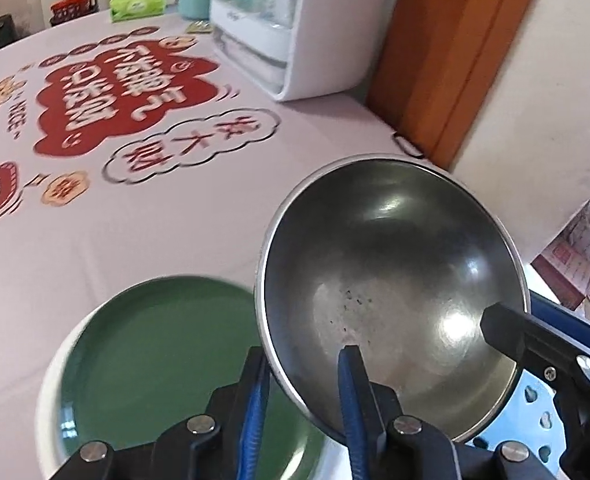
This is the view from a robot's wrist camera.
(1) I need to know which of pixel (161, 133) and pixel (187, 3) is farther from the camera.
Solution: pixel (187, 3)
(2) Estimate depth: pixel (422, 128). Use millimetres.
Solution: 434 millimetres
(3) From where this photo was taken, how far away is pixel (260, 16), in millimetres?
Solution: 383 millimetres
